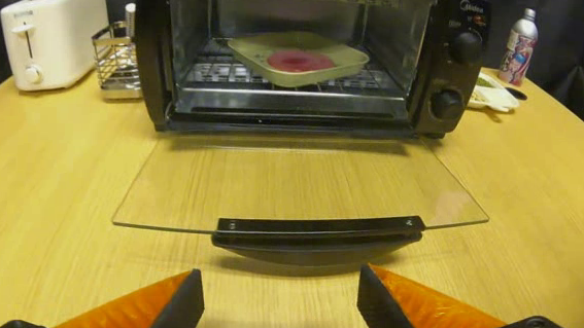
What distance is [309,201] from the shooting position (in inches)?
10.65

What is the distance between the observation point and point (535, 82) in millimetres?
754

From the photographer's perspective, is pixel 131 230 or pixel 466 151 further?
pixel 466 151

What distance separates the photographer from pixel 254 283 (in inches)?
8.19

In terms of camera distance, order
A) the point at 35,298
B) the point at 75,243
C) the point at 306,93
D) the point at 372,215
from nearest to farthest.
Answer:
the point at 35,298 → the point at 75,243 → the point at 372,215 → the point at 306,93

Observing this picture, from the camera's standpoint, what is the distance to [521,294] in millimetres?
192

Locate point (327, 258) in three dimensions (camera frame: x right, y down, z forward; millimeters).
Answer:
(22, 69, 201)

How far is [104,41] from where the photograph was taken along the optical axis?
32.5 cm

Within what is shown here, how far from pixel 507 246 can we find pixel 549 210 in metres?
0.09

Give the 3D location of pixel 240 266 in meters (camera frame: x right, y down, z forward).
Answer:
(-0.035, 0.082, 0.218)

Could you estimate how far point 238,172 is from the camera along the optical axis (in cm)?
29.3

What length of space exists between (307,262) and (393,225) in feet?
0.20

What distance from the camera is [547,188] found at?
29.2 centimetres

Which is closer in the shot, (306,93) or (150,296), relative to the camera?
(150,296)

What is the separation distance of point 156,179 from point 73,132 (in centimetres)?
14.6

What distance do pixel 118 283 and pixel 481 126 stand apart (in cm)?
44.6

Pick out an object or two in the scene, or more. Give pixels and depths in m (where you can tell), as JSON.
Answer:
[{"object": "red food", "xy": [299, 61], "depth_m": 0.347}, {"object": "wire rack", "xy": [115, 60]}, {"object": "door handle", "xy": [316, 233], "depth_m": 0.187}, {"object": "bottle", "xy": [520, 46], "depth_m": 0.481}, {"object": "toaster", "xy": [52, 35], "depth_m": 0.321}]

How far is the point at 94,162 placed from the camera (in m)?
0.28
